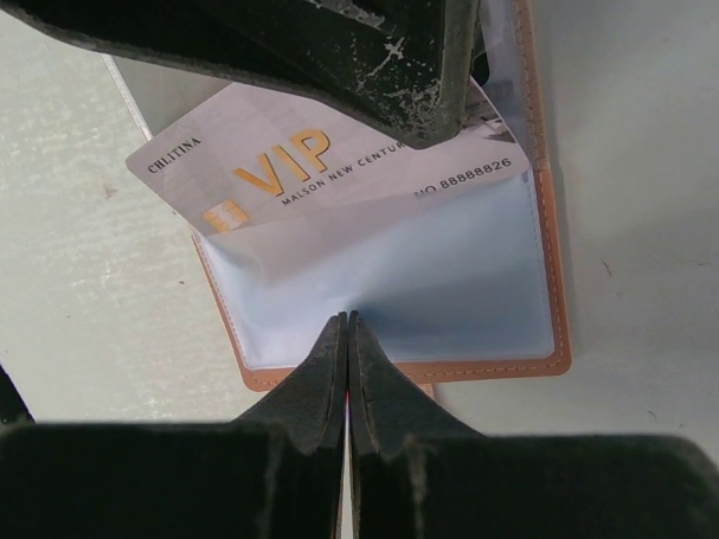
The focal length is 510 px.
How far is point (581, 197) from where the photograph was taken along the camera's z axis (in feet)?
0.421

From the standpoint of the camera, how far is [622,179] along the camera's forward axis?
0.409 ft

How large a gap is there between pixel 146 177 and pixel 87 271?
64 mm

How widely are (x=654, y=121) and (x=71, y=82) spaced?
15.8 centimetres

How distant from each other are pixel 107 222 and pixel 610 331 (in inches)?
6.18

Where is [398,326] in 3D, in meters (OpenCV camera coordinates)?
(0.011, 0.016, 0.148)

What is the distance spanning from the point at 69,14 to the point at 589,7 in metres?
0.103

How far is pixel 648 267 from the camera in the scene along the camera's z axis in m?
0.131

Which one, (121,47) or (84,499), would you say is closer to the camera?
(84,499)

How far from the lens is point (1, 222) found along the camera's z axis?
0.176 meters

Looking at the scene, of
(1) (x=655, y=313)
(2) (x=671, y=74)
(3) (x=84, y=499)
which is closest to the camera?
(3) (x=84, y=499)

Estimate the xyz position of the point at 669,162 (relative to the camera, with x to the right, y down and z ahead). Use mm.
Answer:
(73, -25, 121)

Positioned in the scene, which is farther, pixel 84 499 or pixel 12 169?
pixel 12 169

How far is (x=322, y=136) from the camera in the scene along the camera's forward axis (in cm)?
12.1

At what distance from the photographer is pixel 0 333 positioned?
0.199 m

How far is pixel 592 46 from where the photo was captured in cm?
11.5

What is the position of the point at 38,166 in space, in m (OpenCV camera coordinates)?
(-0.104, -0.033, 0.163)

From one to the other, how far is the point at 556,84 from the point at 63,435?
0.121 m

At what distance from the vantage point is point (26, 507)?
0.097 ft

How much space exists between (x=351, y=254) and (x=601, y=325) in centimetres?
7.1

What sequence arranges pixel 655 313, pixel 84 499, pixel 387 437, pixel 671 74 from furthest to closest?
pixel 655 313, pixel 671 74, pixel 387 437, pixel 84 499

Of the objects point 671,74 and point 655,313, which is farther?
point 655,313

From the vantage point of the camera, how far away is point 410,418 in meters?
0.079
